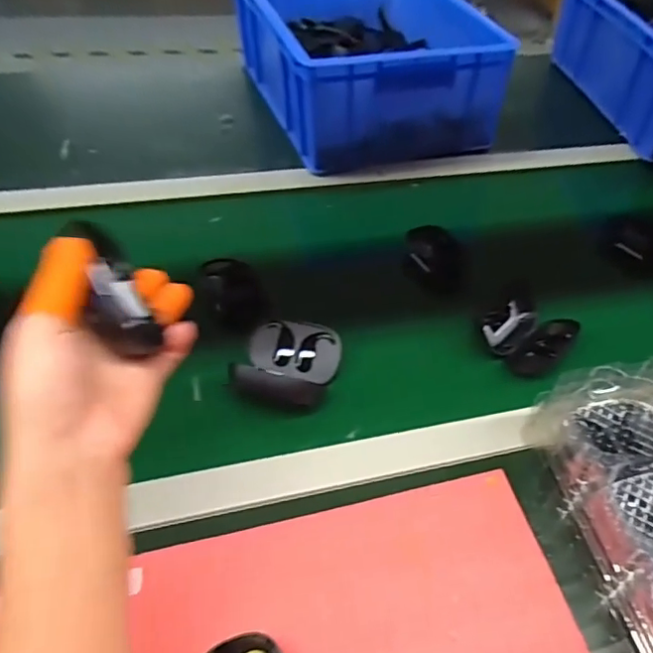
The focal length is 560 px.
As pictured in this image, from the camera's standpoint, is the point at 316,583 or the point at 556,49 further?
the point at 556,49

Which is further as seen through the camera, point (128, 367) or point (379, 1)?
point (379, 1)

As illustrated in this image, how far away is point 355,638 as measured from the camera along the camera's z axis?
37.2cm

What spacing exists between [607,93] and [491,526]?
0.79m

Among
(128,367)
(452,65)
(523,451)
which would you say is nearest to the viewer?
(128,367)

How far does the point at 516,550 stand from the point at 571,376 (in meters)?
0.15

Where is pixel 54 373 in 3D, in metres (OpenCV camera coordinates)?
(-0.139, 0.026, 0.309)

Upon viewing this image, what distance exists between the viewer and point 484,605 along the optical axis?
15.18 inches

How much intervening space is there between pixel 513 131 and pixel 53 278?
0.99m

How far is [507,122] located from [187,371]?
84.3 cm

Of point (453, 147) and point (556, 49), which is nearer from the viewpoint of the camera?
point (453, 147)

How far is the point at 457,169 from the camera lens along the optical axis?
0.82 meters

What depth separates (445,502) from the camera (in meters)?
0.45

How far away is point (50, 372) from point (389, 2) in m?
0.93

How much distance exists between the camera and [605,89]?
2.997ft

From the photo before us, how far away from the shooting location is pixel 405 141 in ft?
2.56

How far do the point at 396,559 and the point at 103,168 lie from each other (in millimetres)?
658

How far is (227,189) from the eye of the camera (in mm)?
778

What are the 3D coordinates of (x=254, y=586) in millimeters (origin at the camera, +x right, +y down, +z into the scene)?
(-51, 185, 392)

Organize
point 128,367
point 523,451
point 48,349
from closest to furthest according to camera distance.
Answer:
point 48,349 → point 128,367 → point 523,451

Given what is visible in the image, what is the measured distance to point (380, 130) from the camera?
29.92 inches

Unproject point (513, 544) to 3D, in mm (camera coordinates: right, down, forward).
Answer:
(147, 172, 415)

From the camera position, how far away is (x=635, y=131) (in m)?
0.84
